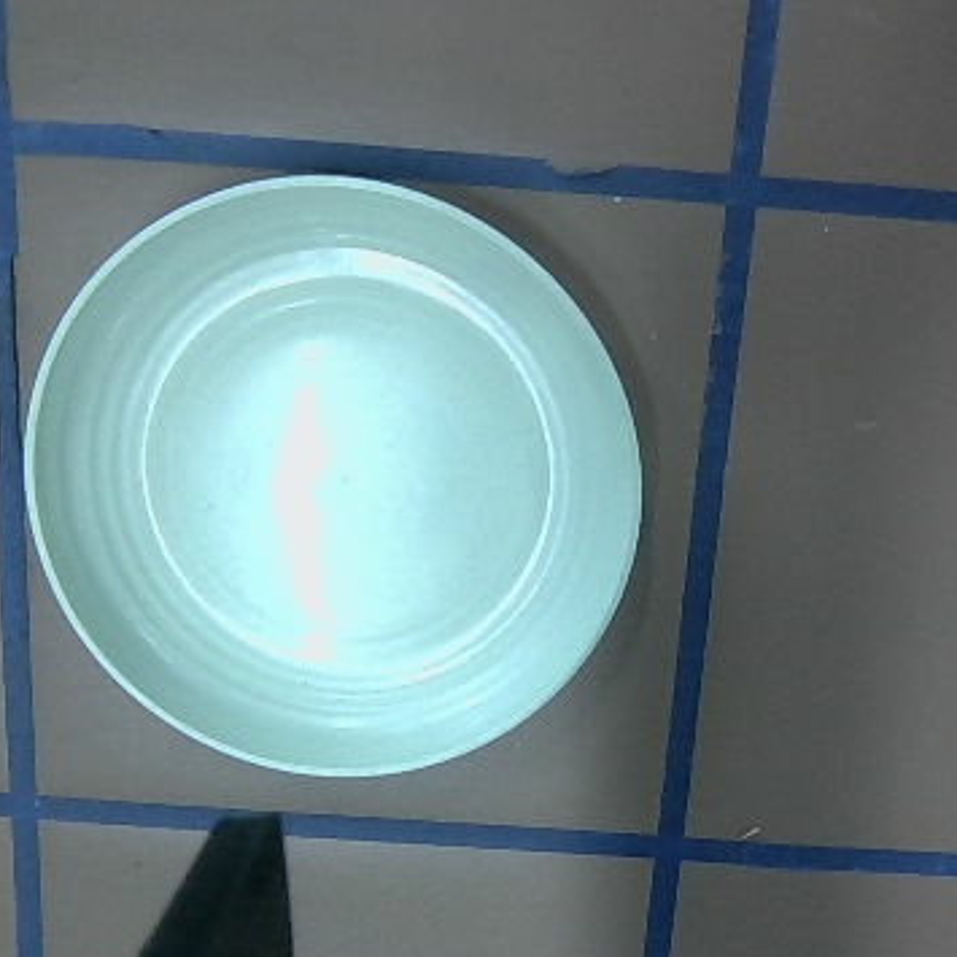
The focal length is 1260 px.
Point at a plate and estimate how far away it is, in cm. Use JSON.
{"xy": [332, 467], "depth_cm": 42.1}
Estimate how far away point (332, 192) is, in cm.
38.5
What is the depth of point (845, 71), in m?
0.396
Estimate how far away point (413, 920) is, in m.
0.476
